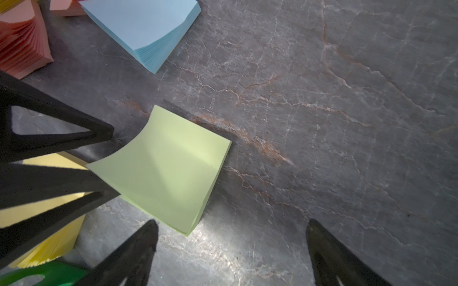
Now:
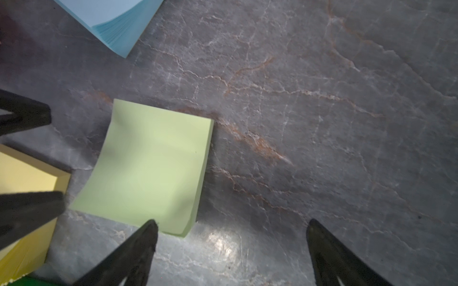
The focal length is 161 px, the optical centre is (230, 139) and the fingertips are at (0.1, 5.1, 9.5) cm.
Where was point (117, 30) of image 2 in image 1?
[152, 52]
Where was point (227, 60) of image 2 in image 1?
[239, 77]
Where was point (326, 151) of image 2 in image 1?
[323, 155]
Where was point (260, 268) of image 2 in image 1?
[265, 258]
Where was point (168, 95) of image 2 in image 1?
[189, 105]
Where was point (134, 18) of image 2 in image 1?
[165, 43]
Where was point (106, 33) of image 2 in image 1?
[144, 55]
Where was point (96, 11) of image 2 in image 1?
[138, 38]
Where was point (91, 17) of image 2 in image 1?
[134, 42]
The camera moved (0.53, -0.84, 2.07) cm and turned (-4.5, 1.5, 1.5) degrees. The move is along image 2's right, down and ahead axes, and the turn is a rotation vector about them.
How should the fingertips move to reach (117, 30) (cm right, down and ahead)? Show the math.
In image 1: (152, 52)
Lens distortion: small
Corrected for the turn = (152, 52) rotated by (4.5, -1.5, -1.5) degrees = (140, 36)
Parallax in x = 140 - 117 = 23 px
Pixels from centre = 140 - 230 = -90 px
Depth = (focal length * move right - pixels from centre * move ahead) / parallax = (161 * 0.53 - (-90) * 2.07) / 23 = (85.33 - (-186.3)) / 23 = 271.63 / 23 = 11.8 cm
Right of the camera: about -8.3 cm
Down from the camera: about -7.5 cm
Offset = (right, down, depth) - fingertips = (-8.3, -7.5, 11.8) - (0.1, 5.1, 9.5) = (-8.4, -12.6, 2.3) cm
Between the fingers? no
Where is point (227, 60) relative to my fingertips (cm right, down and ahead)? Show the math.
In image 1: (239, 77)
Lens distortion: small
Corrected for the turn = (239, 77) rotated by (4.5, -1.5, -1.5) degrees = (233, 62)
Parallax in x = 233 - 227 = 6 px, too small to triangulate
Depth: about 12.4 cm
Right of the camera: about -0.2 cm
Down from the camera: about -5.7 cm
Offset = (right, down, depth) - fingertips = (-0.2, -5.7, 12.4) - (0.1, 5.1, 9.5) = (-0.3, -10.8, 2.9) cm
Between the fingers? no
